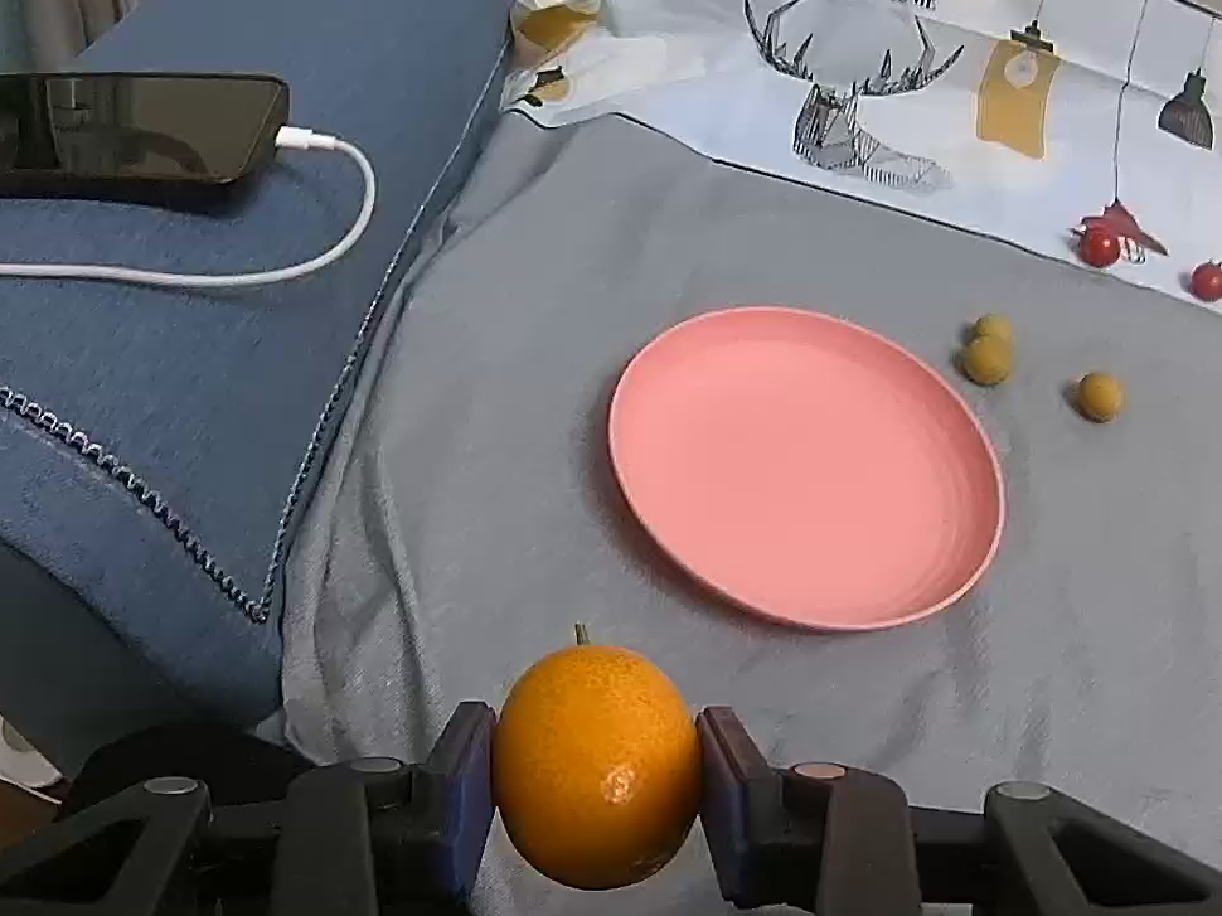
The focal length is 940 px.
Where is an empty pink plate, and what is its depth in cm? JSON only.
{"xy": [804, 465], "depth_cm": 46.3}
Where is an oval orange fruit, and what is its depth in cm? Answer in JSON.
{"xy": [596, 767], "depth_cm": 12.8}
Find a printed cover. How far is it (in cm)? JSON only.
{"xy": [1068, 74], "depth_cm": 66.4}
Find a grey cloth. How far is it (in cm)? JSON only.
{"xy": [1194, 667], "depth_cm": 41.2}
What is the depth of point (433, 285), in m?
0.485
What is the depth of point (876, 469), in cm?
46.5
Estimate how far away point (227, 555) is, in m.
0.313
